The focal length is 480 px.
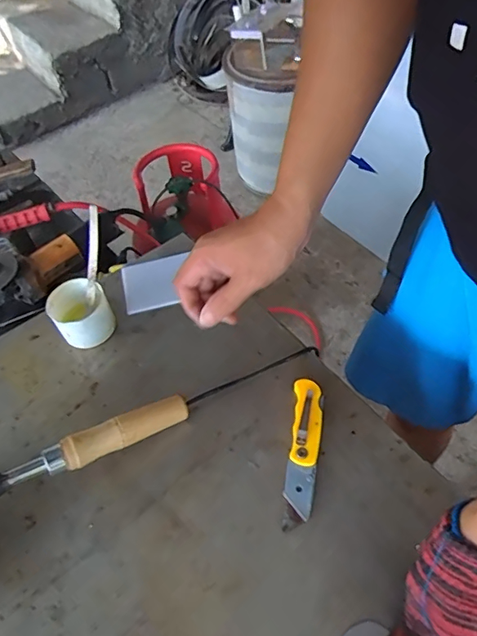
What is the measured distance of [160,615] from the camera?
1.290 ft

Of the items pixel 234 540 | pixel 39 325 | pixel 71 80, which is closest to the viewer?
pixel 234 540

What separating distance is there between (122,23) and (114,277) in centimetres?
214.1

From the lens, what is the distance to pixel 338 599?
0.385 metres

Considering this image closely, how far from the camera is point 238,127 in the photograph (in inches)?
66.56

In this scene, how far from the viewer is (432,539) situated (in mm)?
333

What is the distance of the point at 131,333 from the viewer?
22.63 inches

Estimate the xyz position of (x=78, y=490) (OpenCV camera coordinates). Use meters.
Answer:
(-0.153, 0.165, 0.458)

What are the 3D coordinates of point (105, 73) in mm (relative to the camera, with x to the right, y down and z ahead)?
(-642, -1184, 2309)

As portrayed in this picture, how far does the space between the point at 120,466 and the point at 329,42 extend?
1.389 feet

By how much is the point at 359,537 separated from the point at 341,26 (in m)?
0.419

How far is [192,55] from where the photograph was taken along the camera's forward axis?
2.452 m

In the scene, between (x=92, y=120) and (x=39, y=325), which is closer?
(x=39, y=325)

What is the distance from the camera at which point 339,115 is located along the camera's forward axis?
40.7cm

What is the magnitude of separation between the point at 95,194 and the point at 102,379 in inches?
65.77

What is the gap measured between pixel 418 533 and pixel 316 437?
117 mm

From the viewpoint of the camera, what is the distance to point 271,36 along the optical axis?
1.571 metres

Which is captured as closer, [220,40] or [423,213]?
[423,213]

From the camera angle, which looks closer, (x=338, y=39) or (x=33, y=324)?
(x=338, y=39)

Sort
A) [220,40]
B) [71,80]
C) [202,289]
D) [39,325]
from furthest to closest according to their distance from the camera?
[220,40], [71,80], [39,325], [202,289]

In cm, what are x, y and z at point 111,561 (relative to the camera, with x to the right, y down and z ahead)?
(-11.2, 21.4, 42.0)

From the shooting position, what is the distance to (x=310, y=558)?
403 millimetres

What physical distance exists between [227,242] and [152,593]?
1.008 ft
